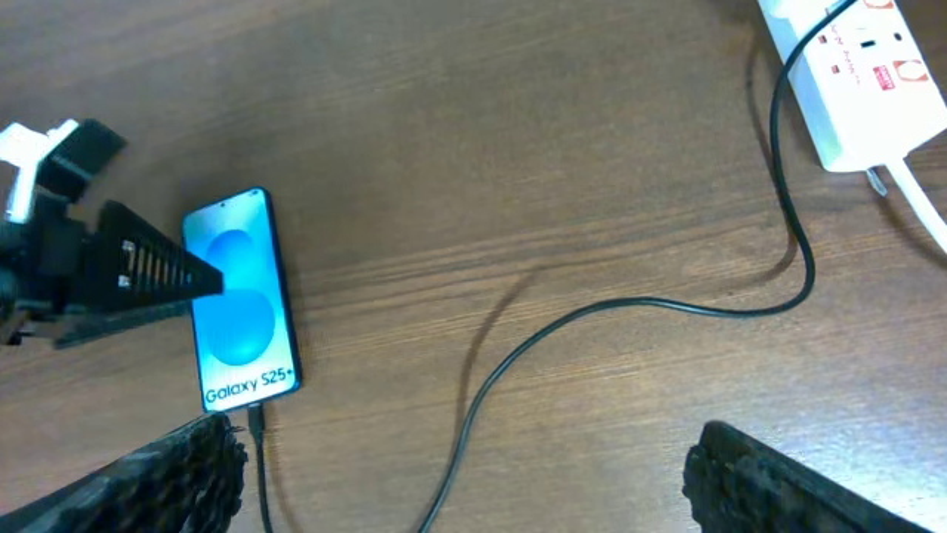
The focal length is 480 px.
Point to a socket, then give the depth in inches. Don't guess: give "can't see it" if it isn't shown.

(854,67), 11.6 inches

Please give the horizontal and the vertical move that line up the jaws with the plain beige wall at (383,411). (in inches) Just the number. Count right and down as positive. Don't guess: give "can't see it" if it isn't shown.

can't see it

